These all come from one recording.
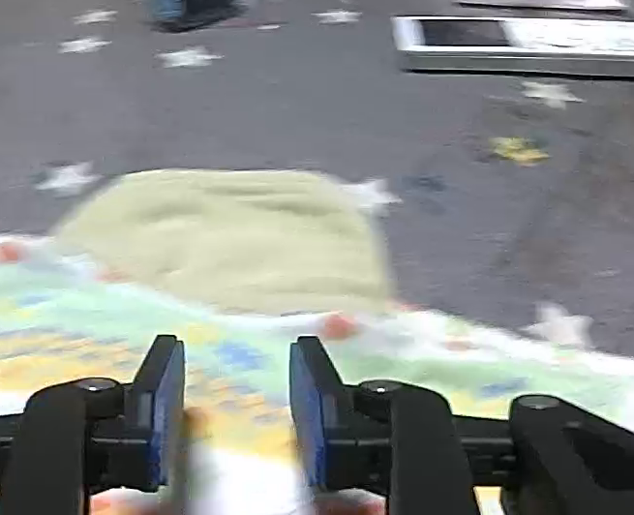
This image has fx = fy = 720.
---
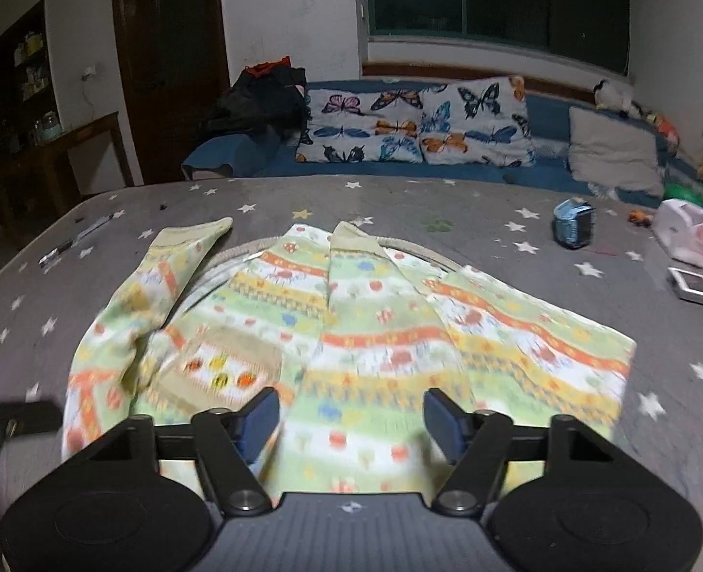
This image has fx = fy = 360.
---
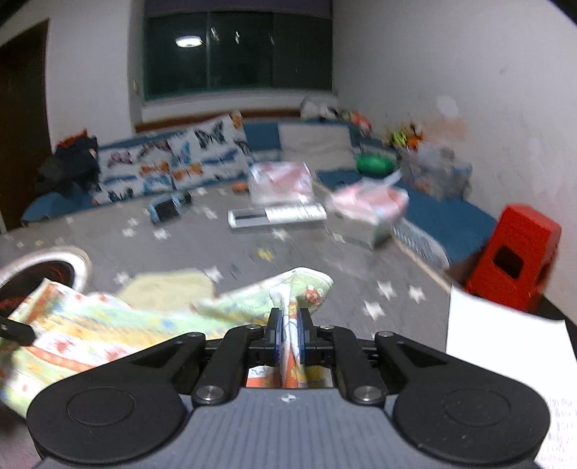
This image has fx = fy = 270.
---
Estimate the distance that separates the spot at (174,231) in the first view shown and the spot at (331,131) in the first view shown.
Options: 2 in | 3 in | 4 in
4 in
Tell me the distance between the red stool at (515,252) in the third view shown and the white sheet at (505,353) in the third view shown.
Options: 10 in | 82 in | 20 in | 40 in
40 in
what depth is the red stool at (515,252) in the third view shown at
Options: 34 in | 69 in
34 in
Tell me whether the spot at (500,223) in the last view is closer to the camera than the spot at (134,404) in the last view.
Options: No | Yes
No
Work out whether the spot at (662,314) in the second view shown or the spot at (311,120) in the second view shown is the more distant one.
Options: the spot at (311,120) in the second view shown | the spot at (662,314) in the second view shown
the spot at (311,120) in the second view shown
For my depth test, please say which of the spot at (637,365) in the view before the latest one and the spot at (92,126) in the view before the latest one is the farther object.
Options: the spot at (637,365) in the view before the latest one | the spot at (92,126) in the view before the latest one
the spot at (92,126) in the view before the latest one
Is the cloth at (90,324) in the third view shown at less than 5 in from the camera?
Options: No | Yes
No
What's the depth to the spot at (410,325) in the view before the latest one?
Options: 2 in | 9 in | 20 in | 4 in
9 in
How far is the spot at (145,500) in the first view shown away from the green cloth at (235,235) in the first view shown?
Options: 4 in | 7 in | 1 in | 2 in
4 in
